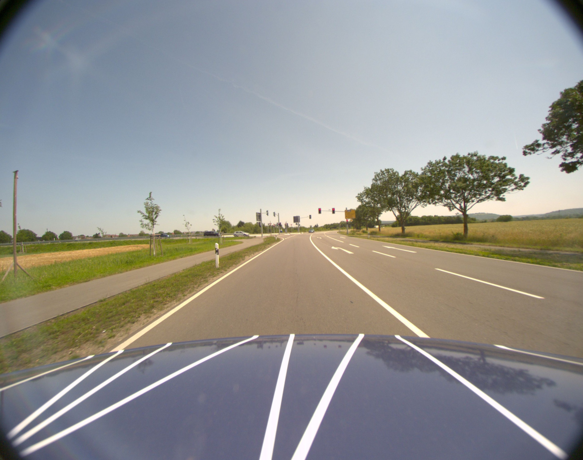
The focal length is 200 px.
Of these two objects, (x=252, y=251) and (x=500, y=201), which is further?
(x=500, y=201)

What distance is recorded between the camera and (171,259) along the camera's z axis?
14.5 m

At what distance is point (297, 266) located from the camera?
29.8 ft

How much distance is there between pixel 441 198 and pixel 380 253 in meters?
13.6

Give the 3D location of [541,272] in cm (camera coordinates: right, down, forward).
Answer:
(850, 137, 700)

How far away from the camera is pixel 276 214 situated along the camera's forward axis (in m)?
53.8

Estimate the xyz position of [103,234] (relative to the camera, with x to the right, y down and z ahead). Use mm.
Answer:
(-60201, 567, 65283)

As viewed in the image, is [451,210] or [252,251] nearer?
[252,251]

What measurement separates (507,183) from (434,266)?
19480 millimetres

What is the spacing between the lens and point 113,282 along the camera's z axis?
8.29 m

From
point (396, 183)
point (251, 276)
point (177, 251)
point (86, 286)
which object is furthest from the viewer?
point (396, 183)

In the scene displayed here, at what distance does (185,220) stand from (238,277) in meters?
31.7

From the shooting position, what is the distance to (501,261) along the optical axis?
30.0 feet

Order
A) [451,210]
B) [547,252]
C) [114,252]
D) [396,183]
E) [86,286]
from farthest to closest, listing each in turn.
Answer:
[396,183], [451,210], [114,252], [547,252], [86,286]

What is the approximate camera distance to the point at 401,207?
3695 cm

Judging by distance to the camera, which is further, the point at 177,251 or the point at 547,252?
the point at 177,251

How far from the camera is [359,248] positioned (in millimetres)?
16146

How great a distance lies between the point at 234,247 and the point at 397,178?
1120 inches

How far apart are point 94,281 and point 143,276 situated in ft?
5.73

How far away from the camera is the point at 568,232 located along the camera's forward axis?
55.6 ft

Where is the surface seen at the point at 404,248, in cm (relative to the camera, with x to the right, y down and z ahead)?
(834, 125, 1527)

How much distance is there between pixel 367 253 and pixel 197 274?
9774mm

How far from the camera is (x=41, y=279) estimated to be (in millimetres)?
9089
